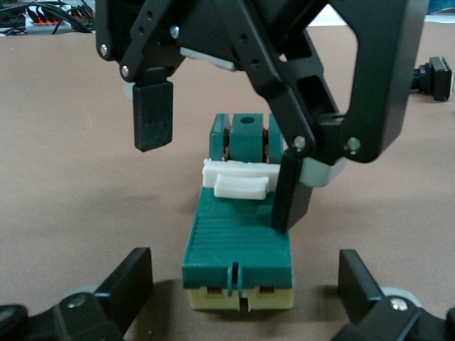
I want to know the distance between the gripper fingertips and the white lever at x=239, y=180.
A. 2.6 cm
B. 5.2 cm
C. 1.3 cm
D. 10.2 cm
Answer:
B.
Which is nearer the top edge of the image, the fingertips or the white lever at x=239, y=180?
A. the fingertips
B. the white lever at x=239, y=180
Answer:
B.
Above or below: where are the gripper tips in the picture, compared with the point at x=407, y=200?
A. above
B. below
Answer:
B.
